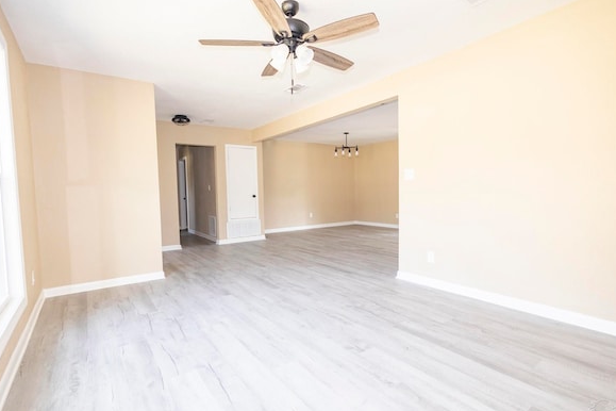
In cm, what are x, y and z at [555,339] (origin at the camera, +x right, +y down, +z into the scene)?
(180, 97, 223)

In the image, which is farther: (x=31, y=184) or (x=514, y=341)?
(x=31, y=184)

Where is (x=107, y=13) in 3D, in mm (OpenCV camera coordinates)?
(-1544, -1481, 2385)

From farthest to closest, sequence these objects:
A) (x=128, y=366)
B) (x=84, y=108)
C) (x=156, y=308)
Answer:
(x=84, y=108) > (x=156, y=308) > (x=128, y=366)

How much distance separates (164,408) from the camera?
1.57 m

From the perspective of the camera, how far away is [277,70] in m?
2.66

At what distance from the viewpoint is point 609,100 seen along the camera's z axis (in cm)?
227

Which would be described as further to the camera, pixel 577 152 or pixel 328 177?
pixel 328 177

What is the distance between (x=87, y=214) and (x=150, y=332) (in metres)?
1.98

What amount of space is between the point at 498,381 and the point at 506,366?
204mm

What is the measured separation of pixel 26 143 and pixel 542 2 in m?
4.64

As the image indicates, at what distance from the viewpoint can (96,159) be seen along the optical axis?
143 inches

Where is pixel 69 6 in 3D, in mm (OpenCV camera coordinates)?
(-1770, -1473, 2295)

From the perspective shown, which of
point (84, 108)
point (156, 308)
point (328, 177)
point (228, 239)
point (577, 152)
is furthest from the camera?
point (328, 177)

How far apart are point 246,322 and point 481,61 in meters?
3.24

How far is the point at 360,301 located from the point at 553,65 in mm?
2618

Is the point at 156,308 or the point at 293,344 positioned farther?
the point at 156,308

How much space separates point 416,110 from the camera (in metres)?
3.55

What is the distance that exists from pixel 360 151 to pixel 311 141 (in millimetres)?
1903

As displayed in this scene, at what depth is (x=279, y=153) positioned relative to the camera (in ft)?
27.4

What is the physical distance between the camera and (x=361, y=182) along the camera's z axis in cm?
977

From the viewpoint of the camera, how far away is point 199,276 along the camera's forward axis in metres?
4.11

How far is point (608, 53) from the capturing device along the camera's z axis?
2.26 metres
